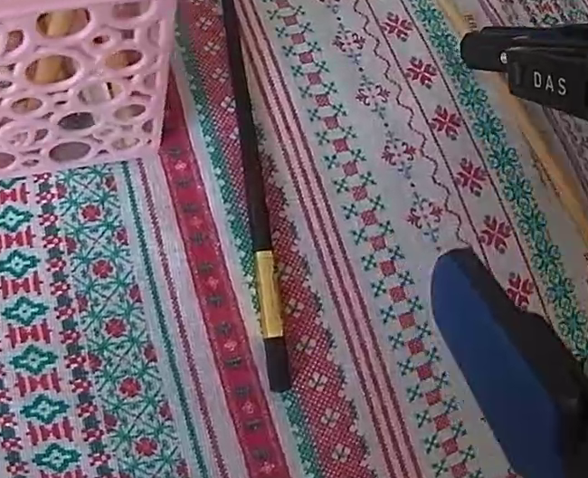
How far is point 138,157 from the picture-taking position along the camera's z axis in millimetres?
206

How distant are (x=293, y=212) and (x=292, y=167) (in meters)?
0.019

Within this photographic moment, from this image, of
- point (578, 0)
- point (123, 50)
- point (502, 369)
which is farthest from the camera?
point (578, 0)

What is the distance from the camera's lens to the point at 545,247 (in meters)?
0.242

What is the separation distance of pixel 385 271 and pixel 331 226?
28mm

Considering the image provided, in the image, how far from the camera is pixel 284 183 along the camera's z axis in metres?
0.219

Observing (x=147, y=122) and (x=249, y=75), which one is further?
(x=249, y=75)

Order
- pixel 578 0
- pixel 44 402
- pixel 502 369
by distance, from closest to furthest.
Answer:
1. pixel 502 369
2. pixel 44 402
3. pixel 578 0

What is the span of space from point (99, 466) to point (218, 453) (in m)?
0.040

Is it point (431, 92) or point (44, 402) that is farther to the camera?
point (431, 92)

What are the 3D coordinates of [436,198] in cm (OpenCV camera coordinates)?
(6.1, -1.5, 23.4)

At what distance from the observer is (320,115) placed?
233 millimetres

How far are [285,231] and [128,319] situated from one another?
0.067 meters

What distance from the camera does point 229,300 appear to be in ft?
0.654

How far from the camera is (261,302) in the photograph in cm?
19.9

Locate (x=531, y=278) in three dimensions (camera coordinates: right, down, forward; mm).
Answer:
(106, 22, 235)

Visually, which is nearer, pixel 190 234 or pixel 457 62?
pixel 190 234

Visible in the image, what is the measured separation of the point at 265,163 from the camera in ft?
0.719

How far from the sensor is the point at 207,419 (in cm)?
18.4

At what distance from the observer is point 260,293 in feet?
0.653

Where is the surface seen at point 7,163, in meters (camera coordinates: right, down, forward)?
(-0.101, -0.024, 0.178)

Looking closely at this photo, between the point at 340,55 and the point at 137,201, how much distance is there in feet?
0.379

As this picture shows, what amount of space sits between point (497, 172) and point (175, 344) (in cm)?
16.1
